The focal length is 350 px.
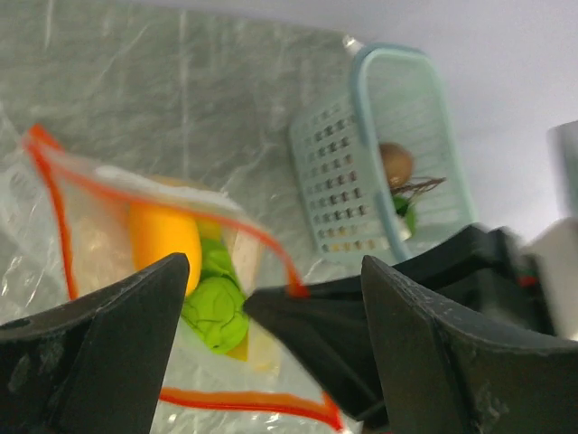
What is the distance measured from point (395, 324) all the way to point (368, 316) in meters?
0.034

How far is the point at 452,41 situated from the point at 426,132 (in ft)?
0.576

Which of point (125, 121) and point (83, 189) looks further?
point (125, 121)

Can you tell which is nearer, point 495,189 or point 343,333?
point 343,333

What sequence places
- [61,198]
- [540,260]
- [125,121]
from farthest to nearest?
[125,121] > [61,198] > [540,260]

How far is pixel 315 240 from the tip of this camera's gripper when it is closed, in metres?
0.390

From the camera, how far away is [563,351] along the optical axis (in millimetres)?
42

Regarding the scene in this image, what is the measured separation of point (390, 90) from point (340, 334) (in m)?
0.470

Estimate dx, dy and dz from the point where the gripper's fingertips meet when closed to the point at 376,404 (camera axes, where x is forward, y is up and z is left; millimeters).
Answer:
(12, -66, -39)

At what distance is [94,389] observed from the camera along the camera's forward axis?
79 millimetres

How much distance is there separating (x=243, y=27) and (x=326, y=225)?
32.1 centimetres

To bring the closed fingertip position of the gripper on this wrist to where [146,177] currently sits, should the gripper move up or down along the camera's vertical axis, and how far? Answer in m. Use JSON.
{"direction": "up", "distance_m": 0.067}

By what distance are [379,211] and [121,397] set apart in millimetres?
354

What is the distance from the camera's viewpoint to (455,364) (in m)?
0.065

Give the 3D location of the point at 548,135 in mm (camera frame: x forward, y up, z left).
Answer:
(509, 122, -379)

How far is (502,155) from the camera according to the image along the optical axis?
0.559m

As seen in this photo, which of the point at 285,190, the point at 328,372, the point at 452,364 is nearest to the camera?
the point at 452,364

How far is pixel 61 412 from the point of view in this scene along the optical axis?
0.232ft

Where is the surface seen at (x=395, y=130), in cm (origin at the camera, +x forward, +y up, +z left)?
(57.4, 14.4, -17.4)

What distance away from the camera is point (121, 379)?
3.62 inches

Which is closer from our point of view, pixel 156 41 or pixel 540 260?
pixel 540 260

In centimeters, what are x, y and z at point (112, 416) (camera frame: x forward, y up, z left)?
(8.8, -4.9, 4.4)

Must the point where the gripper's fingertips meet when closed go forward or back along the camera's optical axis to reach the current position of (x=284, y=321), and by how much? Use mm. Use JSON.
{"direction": "forward", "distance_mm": 27}

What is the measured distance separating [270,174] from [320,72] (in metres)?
0.227

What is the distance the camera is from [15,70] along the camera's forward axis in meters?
0.348

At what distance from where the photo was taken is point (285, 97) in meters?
0.557

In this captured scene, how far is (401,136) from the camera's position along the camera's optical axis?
0.569 meters
